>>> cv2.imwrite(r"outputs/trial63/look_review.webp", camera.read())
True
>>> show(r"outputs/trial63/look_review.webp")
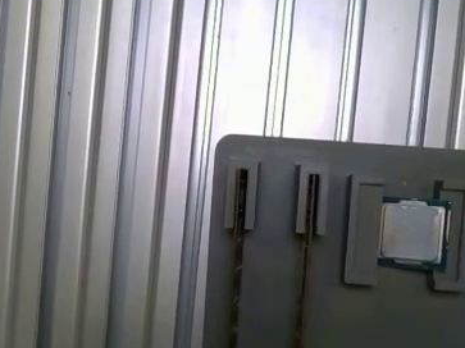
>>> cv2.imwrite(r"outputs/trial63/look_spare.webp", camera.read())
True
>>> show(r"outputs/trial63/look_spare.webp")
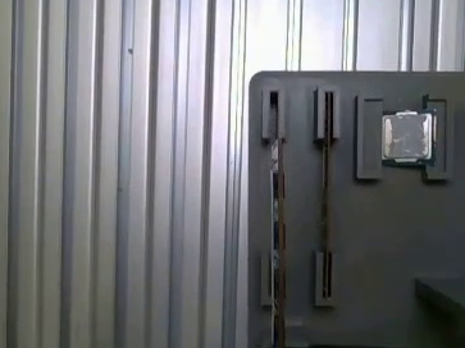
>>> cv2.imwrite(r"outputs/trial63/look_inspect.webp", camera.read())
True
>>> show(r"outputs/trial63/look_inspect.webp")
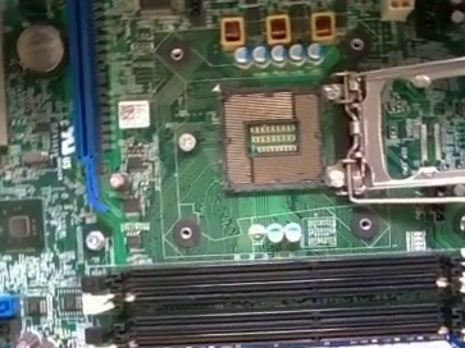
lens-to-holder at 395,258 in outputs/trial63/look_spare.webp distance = 35 cm.
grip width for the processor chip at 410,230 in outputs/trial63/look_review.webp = 3 cm.
